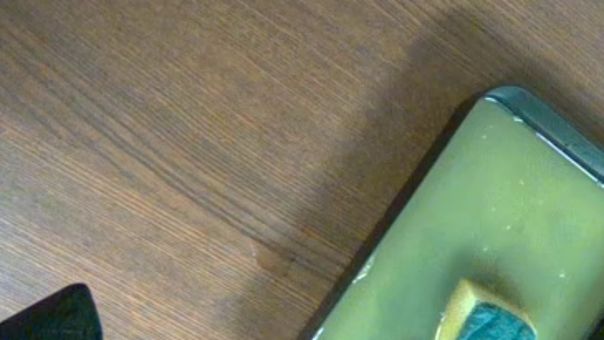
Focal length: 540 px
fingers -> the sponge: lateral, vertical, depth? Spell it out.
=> seven centimetres to the right, then nineteen centimetres down, then seventeen centimetres forward
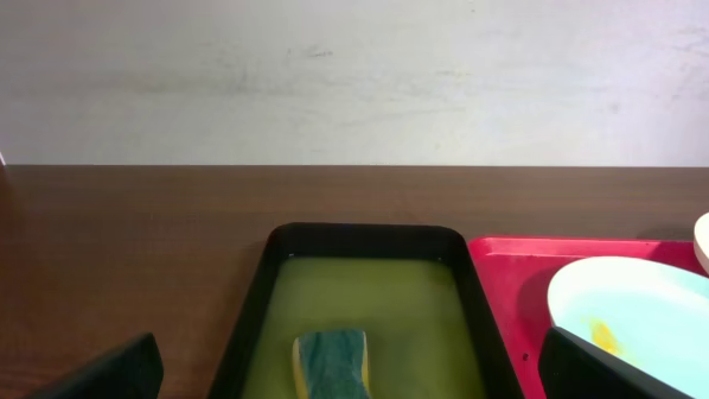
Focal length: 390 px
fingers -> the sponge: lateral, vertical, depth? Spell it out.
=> two centimetres to the left, then fourteen centimetres down, then thirteen centimetres forward
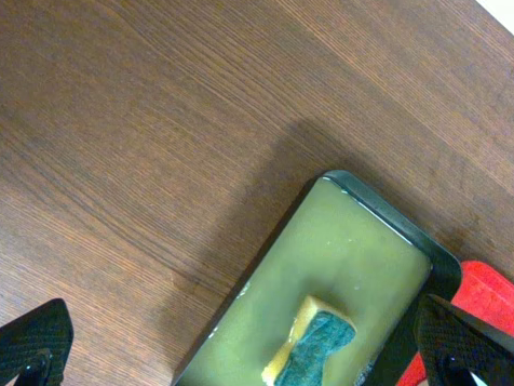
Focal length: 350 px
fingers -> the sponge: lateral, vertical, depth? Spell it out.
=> seven centimetres to the right, then nineteen centimetres down, then seventeen centimetres forward
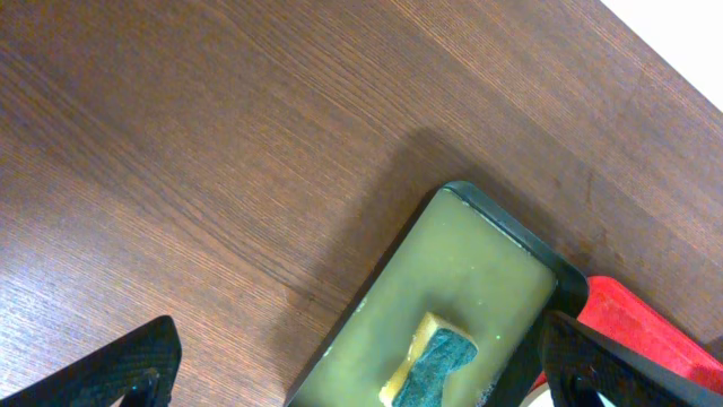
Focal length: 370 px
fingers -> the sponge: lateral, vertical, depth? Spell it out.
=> seven centimetres to the right, then nineteen centimetres down, then seventeen centimetres forward
